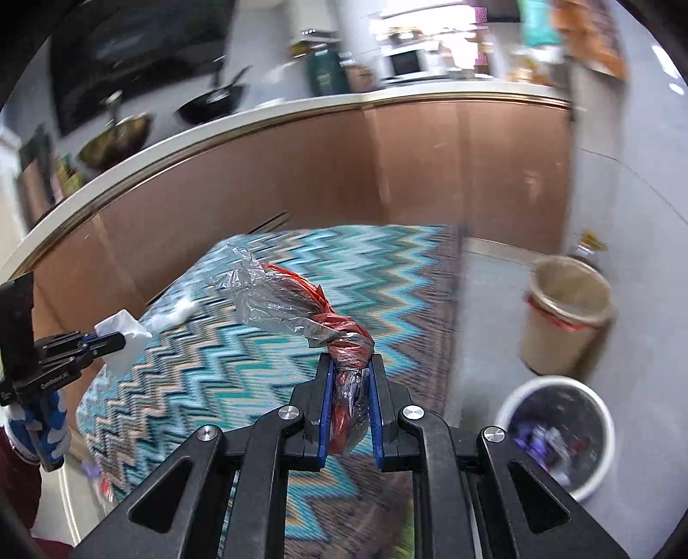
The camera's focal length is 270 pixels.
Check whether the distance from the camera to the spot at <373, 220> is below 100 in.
yes
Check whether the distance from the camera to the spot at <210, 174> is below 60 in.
yes
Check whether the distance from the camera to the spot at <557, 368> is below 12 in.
no
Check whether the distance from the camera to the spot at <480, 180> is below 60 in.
yes
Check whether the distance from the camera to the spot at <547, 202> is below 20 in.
no
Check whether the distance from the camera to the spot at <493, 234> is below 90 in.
yes
